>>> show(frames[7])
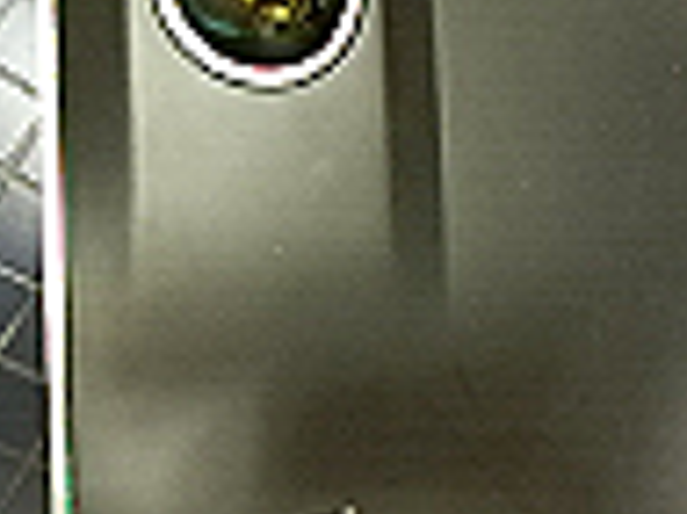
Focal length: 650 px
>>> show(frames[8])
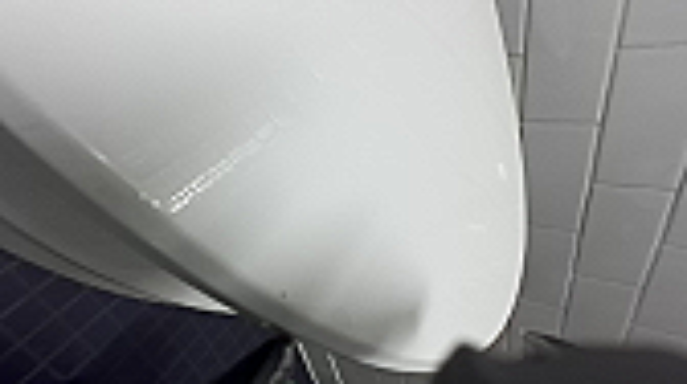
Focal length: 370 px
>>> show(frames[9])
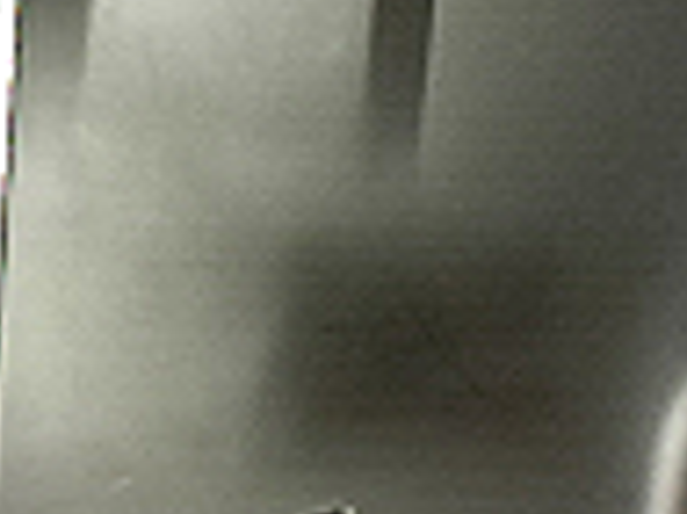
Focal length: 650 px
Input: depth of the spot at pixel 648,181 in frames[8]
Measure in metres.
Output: Its depth is about 0.409 meters.
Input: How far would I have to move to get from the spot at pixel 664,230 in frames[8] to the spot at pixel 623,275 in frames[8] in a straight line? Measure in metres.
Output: My estimate is 0.086 meters.
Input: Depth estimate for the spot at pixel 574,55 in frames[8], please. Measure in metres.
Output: 0.374 meters, roughly.
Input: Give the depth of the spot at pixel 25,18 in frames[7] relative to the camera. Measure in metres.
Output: I'd estimate 0.440 meters.
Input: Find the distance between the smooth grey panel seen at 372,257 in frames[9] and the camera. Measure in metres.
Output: It's roughly 0.178 meters from the lens.
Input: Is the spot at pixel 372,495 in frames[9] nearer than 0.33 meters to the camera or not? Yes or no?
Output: Yes.
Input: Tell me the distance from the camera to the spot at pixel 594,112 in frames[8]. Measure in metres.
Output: Around 0.396 meters.
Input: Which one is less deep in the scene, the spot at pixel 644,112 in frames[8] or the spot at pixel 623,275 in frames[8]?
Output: The spot at pixel 644,112 in frames[8] sits closer.
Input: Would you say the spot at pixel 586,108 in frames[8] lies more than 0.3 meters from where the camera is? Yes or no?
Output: Yes.
